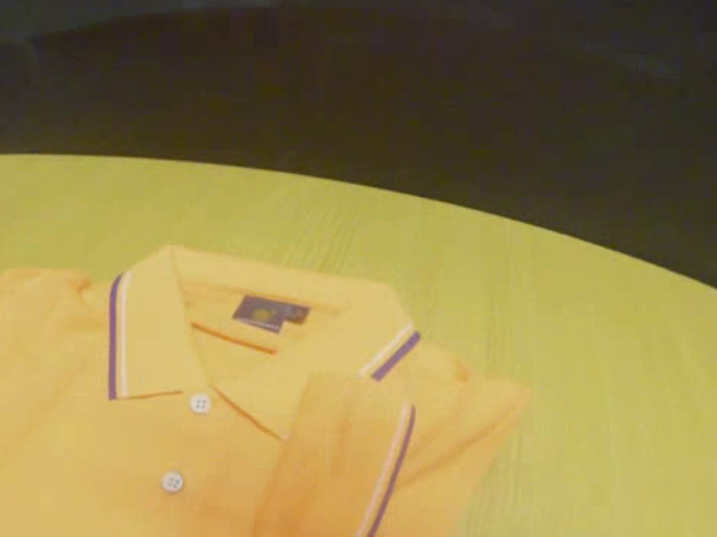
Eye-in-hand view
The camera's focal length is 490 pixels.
depth of point (52, 485) 15.3 centimeters.
does point (220, 367) exceed 55 centimeters in distance from the camera
(Y/N) N.
Estimate the camera's range to point (21, 195). 39.7 centimeters.
Find which of point (535, 165) and point (83, 393) lies farther from the camera. Point (535, 165).
